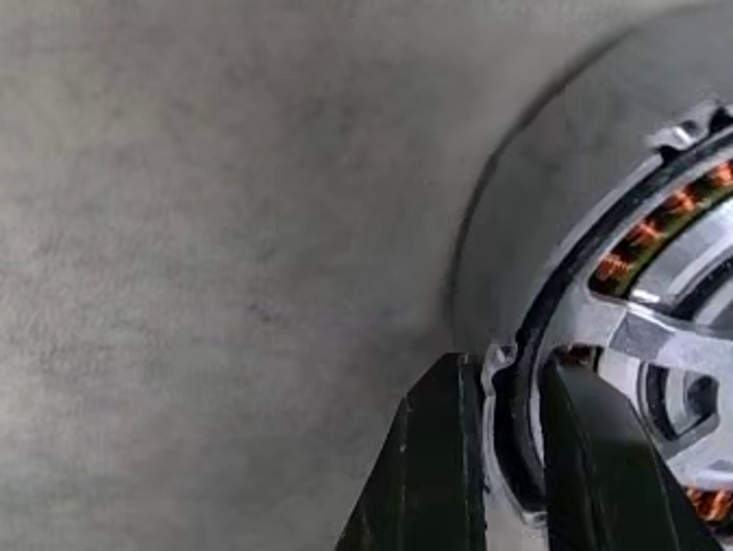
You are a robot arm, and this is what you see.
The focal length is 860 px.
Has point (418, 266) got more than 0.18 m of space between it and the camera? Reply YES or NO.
NO

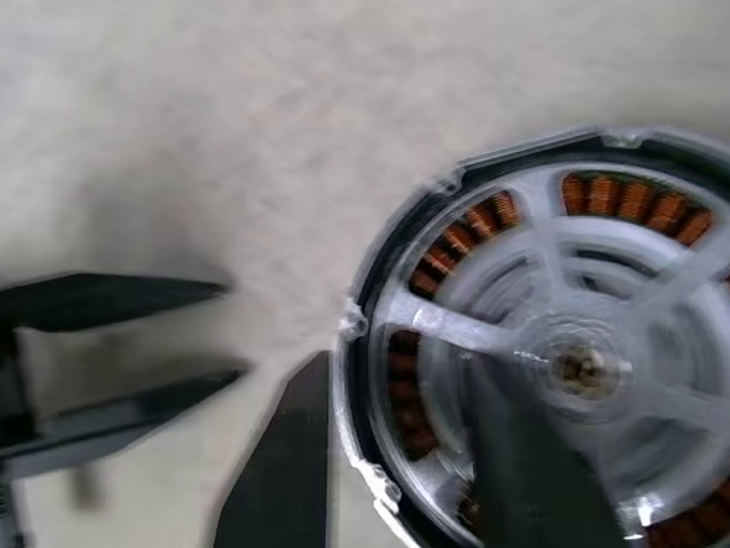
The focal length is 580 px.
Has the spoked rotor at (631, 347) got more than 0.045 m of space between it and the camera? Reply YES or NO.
YES

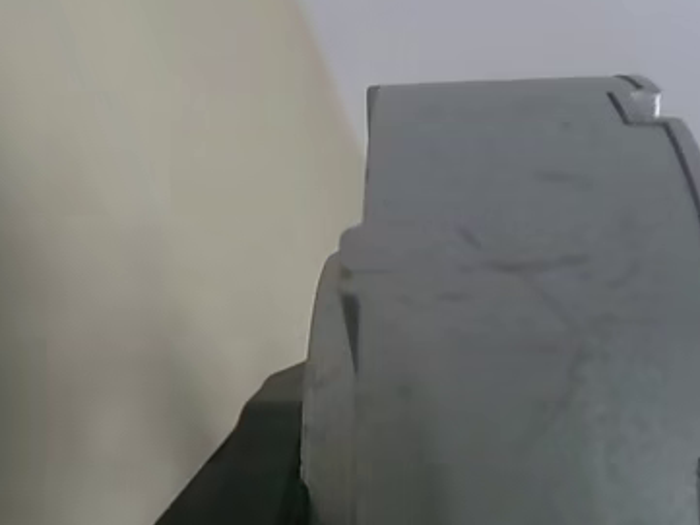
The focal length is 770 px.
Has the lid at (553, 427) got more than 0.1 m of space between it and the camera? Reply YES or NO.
NO

